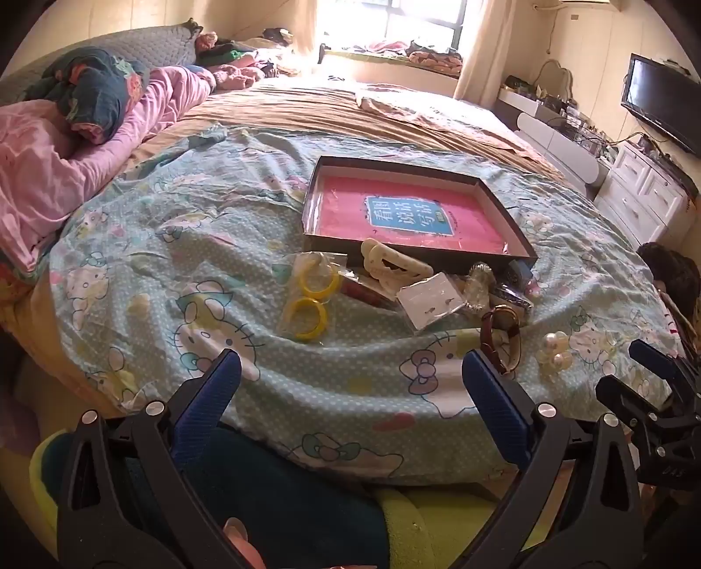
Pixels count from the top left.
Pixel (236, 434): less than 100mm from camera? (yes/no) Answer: no
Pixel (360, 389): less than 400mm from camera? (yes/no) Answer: yes
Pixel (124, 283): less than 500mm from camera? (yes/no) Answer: yes
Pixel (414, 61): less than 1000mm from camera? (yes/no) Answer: no
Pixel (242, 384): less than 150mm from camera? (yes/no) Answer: no
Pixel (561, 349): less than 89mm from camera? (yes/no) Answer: no
